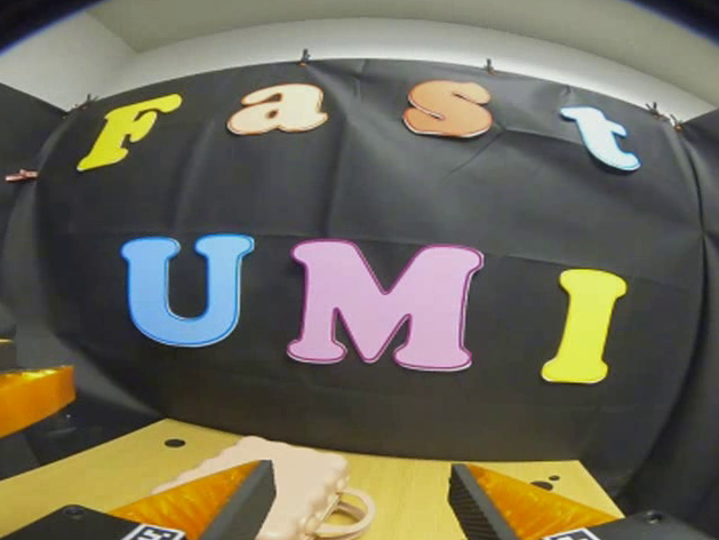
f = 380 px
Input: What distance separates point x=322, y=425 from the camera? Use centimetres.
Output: 72.2 centimetres
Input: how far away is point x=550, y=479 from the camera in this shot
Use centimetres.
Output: 62.6 centimetres
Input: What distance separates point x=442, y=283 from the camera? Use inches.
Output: 27.8 inches
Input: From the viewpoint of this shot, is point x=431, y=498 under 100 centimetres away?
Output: yep
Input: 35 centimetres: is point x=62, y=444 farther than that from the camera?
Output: yep
